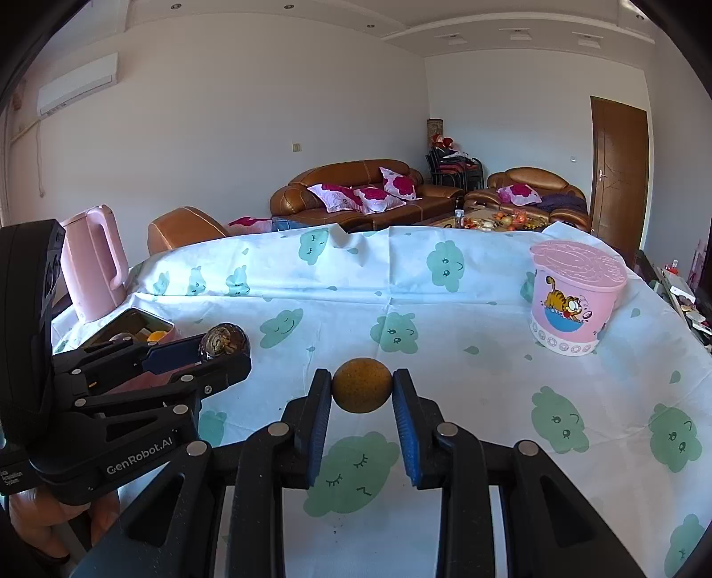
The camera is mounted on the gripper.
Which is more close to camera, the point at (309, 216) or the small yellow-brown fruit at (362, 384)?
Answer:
The small yellow-brown fruit at (362, 384).
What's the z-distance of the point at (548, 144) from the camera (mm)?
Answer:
2515 mm.
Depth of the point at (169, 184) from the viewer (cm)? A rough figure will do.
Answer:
168 cm.
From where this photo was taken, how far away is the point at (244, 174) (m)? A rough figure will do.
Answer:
2.13 m.
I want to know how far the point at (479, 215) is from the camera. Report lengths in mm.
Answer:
1822 mm.
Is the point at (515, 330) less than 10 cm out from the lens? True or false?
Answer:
False.
